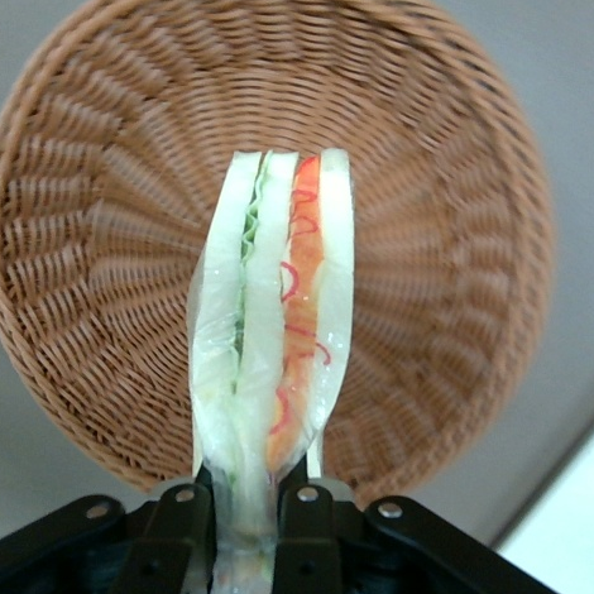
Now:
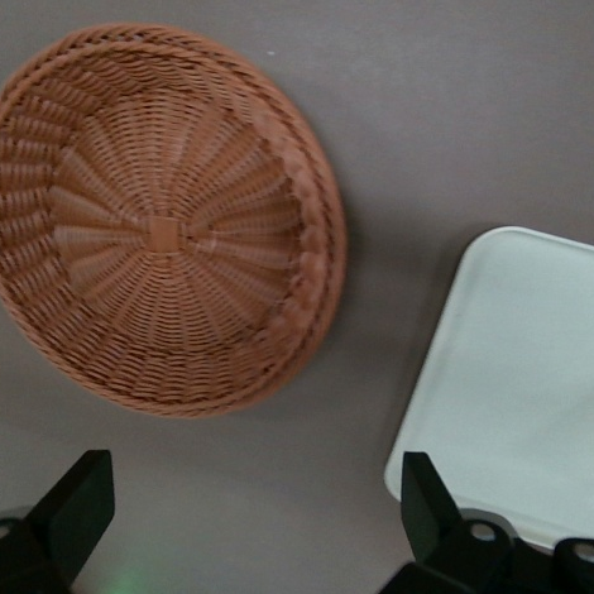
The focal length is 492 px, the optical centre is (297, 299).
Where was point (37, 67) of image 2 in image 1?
out of view
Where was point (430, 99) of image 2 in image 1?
out of view
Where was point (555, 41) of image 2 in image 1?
out of view
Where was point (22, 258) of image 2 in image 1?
[36, 235]
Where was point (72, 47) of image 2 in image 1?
out of view
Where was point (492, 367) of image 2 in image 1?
out of view
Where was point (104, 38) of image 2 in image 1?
out of view
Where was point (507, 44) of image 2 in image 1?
out of view
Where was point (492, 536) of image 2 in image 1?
on the gripper
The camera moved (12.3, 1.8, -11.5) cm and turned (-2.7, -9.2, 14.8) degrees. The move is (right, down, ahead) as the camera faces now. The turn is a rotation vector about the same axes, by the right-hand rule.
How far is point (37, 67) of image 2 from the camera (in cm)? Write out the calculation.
Match in image 1: out of view, so can't triangulate
Depth by eye ≈ 33.4 cm
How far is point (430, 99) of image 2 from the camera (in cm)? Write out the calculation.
Match in image 1: out of view, so can't triangulate
Depth by eye ≈ 34.8 cm
